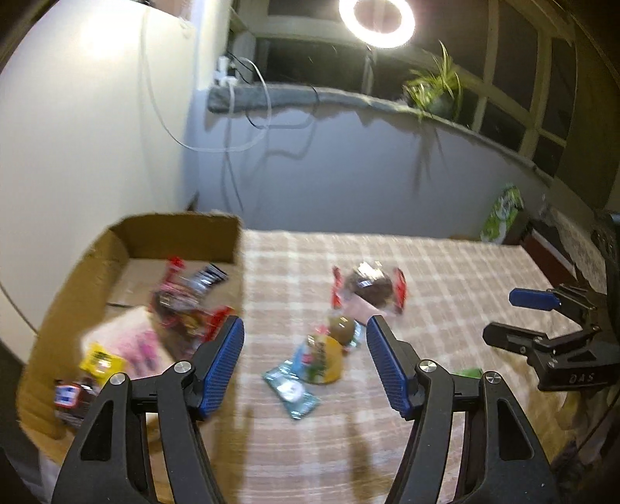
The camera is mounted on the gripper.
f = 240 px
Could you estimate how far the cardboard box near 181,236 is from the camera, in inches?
About 9.8 in.
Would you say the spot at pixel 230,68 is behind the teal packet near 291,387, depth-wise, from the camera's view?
Yes
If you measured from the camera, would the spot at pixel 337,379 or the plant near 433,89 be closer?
The spot at pixel 337,379 is closer to the camera.
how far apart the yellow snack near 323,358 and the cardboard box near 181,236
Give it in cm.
The distance is about 20.1 cm.
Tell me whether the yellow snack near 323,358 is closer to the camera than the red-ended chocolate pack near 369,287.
Yes
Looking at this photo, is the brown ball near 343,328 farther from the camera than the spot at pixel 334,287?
No
